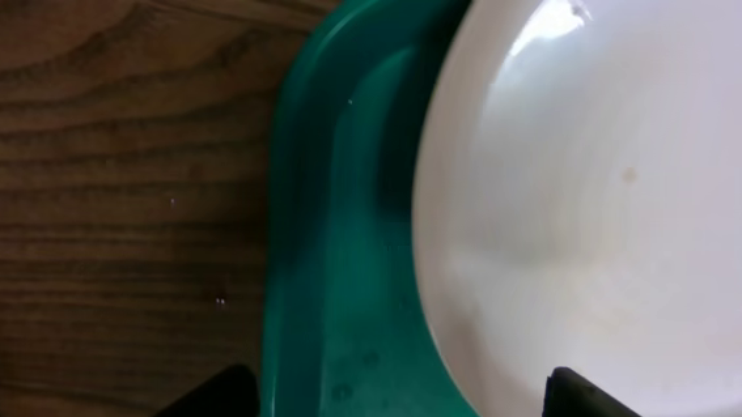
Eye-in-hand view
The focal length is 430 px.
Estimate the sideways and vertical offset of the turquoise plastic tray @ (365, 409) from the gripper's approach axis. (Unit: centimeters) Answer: left by 1.1 centimeters, then down by 4.6 centimeters
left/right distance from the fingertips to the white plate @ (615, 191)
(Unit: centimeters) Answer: right by 6.6 centimeters
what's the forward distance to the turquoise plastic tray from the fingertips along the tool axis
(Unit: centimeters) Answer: 3.5 centimeters
